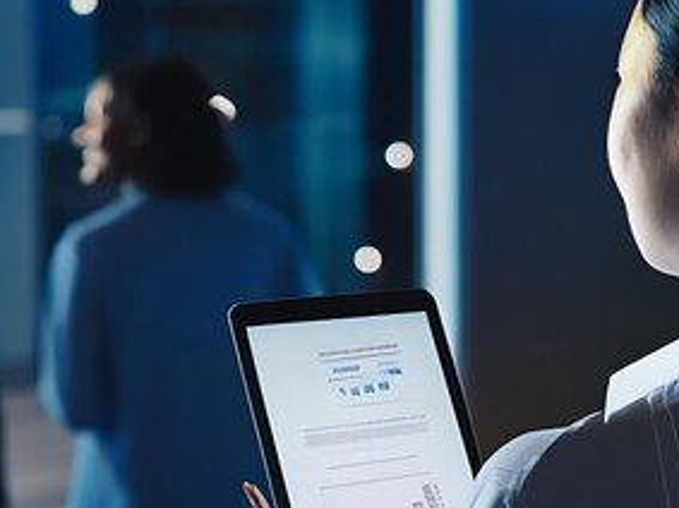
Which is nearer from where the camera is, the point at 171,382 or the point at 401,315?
the point at 401,315

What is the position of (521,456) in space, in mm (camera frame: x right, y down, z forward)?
(91, 101, 860)

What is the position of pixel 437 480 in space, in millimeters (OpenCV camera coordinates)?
(72, 165, 1261)

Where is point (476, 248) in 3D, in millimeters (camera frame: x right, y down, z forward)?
(234, -10, 2966)

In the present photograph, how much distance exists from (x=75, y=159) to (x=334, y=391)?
1.69m

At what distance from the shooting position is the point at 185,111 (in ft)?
9.46

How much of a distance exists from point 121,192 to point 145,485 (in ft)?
1.58

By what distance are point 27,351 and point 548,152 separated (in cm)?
93

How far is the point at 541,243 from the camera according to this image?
299 centimetres

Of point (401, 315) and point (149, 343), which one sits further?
point (149, 343)

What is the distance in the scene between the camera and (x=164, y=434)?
2872mm

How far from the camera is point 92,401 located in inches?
112

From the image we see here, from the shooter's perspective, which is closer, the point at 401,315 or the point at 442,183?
the point at 401,315

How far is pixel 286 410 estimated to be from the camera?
1.25 m

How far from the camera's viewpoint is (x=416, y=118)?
3.02 meters

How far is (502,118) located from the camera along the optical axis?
295cm

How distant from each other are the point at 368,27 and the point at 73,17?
510 mm

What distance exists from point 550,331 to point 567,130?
1.15 feet

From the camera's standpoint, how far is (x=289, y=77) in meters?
3.06

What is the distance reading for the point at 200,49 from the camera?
9.75ft

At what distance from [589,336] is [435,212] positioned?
35 cm
